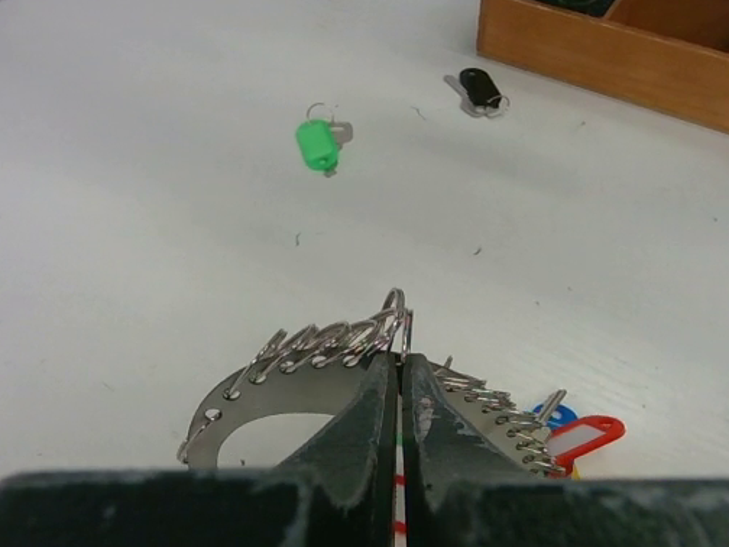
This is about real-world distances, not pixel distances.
the spot at pixel (644,39) to the spot at pixel (229,57) dist: 299 mm
the spot at pixel (408,397) camera distance: 110 mm
the spot at pixel (112,326) depth from viewpoint: 295 mm
